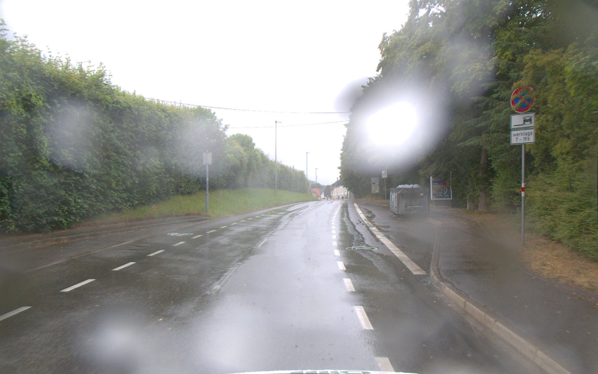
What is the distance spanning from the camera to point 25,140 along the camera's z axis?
1313cm

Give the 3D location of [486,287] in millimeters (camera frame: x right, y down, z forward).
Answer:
(2625, 1419, 7239)

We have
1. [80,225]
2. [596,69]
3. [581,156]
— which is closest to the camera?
[596,69]

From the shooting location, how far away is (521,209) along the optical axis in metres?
13.5

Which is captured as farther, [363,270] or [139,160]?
[139,160]

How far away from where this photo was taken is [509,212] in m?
16.9

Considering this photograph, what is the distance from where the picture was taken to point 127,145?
19.4 metres

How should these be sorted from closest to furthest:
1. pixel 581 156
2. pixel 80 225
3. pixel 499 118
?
pixel 581 156 → pixel 499 118 → pixel 80 225

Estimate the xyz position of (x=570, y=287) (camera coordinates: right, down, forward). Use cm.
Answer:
(372, 138, 702)

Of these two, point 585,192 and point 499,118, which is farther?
point 499,118

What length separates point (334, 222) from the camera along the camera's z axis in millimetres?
22414

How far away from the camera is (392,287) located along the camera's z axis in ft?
25.7

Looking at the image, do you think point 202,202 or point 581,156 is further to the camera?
point 202,202

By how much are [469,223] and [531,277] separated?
11643 millimetres

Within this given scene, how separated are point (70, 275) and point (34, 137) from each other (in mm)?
4858

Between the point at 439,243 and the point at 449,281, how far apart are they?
5.62 m

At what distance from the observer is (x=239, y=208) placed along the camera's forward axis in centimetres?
3071

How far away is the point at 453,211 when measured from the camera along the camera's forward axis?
26935 mm

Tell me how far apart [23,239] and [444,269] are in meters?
10.1

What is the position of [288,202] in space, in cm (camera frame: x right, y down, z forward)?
(-161, 183, 5178)

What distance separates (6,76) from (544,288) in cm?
1257

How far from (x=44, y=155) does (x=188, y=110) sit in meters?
11.0

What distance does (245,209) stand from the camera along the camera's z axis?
3105cm
